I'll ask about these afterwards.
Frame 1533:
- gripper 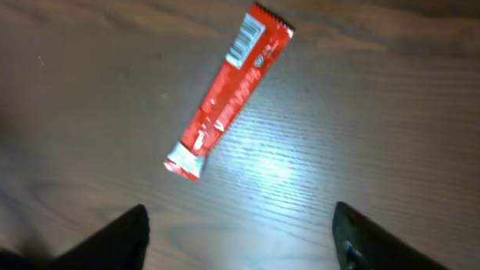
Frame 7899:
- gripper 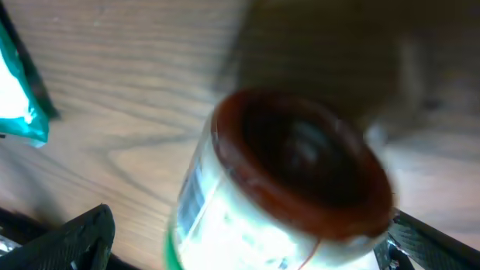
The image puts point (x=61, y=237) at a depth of 6.8 centimeters.
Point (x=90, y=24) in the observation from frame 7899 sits 13.4 centimeters from the camera.
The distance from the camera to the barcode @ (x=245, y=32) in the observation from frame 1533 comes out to 17.1 centimeters.
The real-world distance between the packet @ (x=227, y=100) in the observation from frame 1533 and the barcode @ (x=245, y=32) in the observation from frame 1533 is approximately 5.0 centimeters.
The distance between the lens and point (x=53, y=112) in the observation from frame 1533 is 26.2 centimeters.
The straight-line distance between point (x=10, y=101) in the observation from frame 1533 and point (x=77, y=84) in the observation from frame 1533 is 10.6 centimeters.
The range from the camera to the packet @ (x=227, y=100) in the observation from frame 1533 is 19.0 centimeters.
